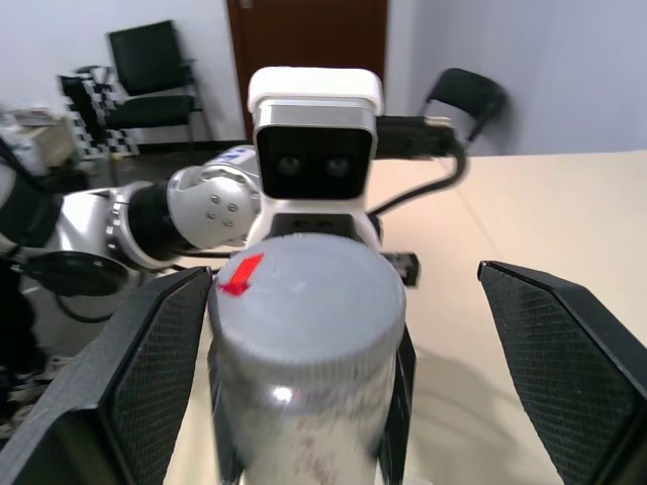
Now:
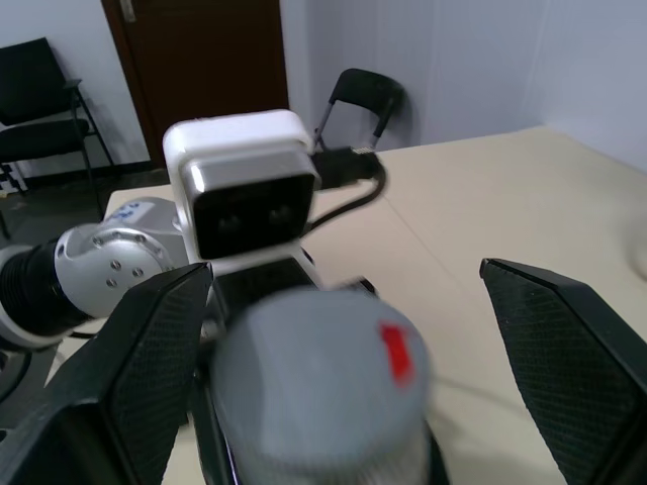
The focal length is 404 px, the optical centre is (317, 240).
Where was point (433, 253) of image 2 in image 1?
[509, 260]
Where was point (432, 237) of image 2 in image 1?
[510, 245]
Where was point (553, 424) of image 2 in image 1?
on the gripper
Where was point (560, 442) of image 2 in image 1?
on the gripper
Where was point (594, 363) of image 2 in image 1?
on the gripper
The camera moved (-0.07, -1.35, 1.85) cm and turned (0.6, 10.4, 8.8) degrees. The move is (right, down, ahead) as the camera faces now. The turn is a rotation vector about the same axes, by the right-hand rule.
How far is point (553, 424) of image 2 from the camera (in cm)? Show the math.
Match in image 1: it moves with the camera, so can't triangulate
Depth by eye ≈ 7.3 cm
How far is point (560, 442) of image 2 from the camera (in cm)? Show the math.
Match in image 1: it moves with the camera, so can't triangulate
Depth by eye ≈ 7.1 cm
